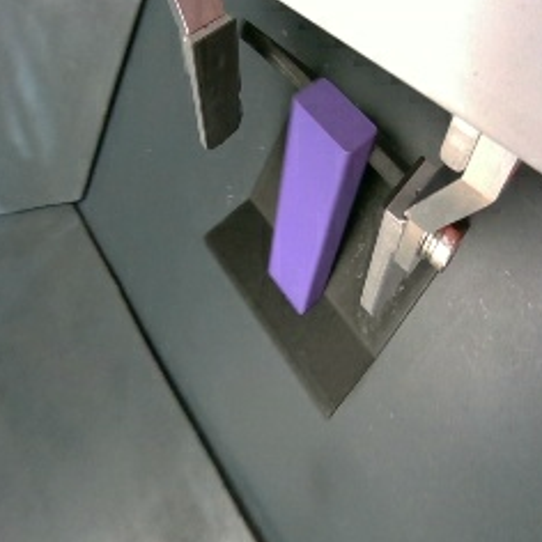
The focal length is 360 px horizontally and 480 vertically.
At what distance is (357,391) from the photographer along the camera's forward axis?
0.232m

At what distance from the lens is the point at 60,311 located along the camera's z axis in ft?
1.125

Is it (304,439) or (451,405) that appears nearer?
(451,405)

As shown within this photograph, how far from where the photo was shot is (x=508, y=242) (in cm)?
18.1

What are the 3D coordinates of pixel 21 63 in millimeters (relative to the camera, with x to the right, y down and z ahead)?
(-224, -140, 320)

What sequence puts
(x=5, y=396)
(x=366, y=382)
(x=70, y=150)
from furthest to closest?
(x=70, y=150) > (x=5, y=396) > (x=366, y=382)

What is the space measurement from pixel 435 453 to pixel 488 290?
0.078 meters

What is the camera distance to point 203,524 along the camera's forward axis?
0.278 metres

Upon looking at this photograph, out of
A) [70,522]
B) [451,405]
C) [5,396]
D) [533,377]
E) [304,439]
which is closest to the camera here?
[533,377]

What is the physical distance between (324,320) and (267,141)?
0.104 m

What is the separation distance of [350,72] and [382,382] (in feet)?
0.477

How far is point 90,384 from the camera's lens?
0.318m

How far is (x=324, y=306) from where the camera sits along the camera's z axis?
22.8cm

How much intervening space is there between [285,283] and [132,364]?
0.589 feet

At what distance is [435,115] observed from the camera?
19.6cm

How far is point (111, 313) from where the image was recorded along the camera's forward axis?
13.45 inches

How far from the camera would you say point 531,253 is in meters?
0.176

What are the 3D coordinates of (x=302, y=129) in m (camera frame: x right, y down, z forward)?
(0.013, -0.046, 0.154)

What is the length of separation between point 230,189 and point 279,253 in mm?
83

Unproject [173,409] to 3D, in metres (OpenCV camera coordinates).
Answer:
(-0.084, 0.090, 0.309)

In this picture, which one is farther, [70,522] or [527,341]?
[70,522]

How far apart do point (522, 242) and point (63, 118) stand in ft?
1.238

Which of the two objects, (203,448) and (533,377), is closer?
(533,377)
